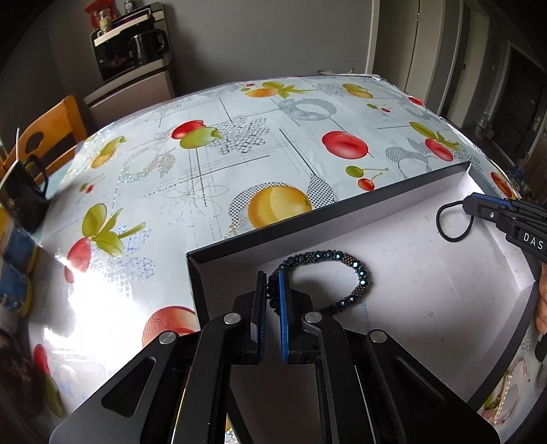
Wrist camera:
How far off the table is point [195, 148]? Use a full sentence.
Relative to the table, the height of point [195, 148] is 0mm.
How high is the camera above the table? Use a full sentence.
The lens's height over the table is 138mm.
